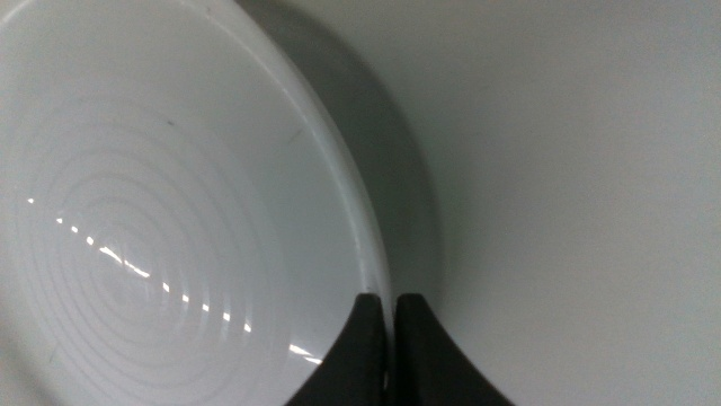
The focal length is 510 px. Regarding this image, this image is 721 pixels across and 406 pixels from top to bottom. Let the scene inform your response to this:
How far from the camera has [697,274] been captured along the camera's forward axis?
6.45 inches

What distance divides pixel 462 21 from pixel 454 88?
2.2cm

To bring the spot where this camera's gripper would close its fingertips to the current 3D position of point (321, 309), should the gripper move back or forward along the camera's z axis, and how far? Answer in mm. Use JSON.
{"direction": "forward", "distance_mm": 24}

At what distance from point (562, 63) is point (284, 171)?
100 millimetres

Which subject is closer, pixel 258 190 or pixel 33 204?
pixel 258 190

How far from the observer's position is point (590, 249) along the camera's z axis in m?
0.17

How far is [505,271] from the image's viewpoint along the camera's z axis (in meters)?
0.18

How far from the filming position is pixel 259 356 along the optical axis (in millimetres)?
151

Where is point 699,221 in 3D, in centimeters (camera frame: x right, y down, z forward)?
(11.0, 0.5, 16.2)

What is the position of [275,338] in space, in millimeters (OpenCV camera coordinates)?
(-23, 39, 148)

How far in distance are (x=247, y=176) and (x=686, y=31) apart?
14.3 cm

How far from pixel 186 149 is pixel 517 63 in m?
0.11

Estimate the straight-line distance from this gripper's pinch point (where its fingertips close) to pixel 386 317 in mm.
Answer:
29

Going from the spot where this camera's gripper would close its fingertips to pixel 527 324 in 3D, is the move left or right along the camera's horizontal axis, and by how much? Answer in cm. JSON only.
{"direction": "right", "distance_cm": 5.4}

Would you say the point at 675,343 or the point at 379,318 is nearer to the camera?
the point at 379,318

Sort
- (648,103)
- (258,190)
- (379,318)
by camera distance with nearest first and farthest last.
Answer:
1. (379,318)
2. (258,190)
3. (648,103)

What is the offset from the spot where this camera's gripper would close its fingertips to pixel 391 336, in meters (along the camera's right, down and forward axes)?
(0.002, 0.000, 0.007)

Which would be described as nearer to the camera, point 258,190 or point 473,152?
point 258,190

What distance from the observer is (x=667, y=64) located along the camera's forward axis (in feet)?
0.53

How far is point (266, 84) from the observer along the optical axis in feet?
0.45

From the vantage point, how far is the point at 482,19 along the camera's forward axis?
17.3 cm

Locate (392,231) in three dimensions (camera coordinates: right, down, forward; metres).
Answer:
(0.015, 0.010, 0.190)

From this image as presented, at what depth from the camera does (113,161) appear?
0.503 feet

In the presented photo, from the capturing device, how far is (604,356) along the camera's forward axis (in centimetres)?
17.4

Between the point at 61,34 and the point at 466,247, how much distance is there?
5.75 inches

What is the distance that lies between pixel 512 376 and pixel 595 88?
10.3 centimetres

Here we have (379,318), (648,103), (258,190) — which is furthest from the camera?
(648,103)
